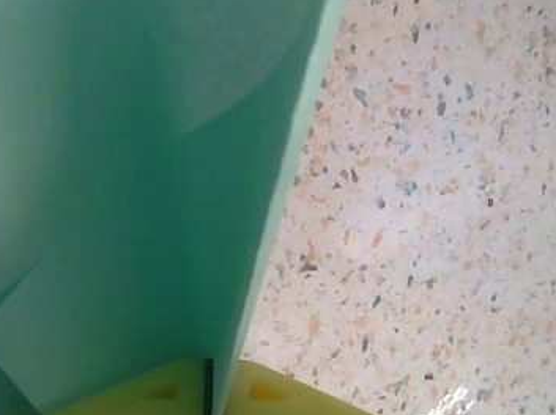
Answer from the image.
Check: the point at [511, 246] nearer than 200 mm to camera? Answer yes or no. yes
For this image, determine the depth of the point at [77, 291]. I need it in millimetres. 83
Which of the point at [25, 14] and the point at [429, 225] is at the front, depth-wise? point at [25, 14]
Say which is nearer to the lens: the point at [518, 112] or the point at [221, 392]. point at [221, 392]
Is the point at [424, 335] less than 82 mm out from the lens? Answer yes or no. no
